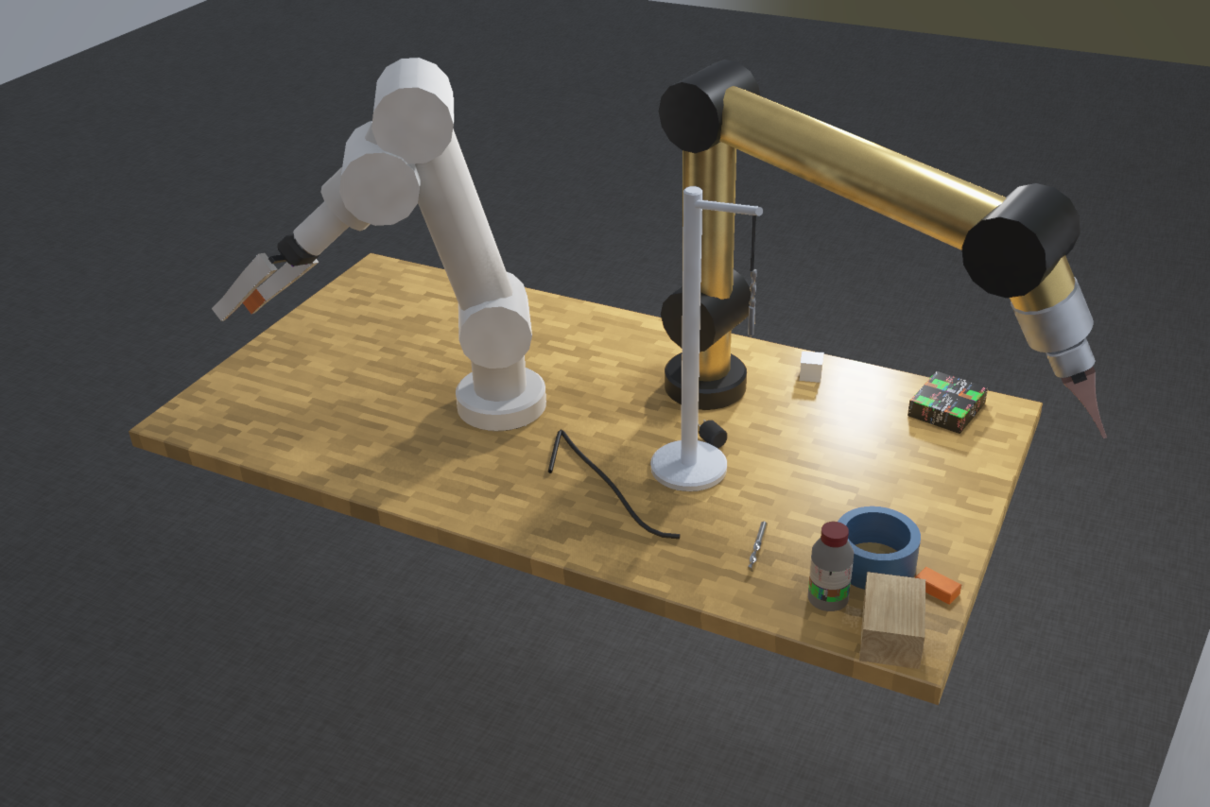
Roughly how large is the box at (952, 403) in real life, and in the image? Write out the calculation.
True span ≈ 8.3 cm
Opposite edges: (918, 392), (976, 411)
Span in the image = sqrt((976 - 918)^2 + (411 - 392)^2) = 61 px
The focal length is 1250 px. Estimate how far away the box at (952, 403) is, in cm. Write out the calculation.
Distance = focal length * true span / span in the image = 1250 * 8.3 / 61 = 170.1 cm
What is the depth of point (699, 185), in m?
1.603
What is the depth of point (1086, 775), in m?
2.294
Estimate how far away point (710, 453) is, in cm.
166.2
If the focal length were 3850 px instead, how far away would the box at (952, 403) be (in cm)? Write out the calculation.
Distance = focal length * true span / span in the image = 3850 * 8.3 / 61 = 523.9 cm
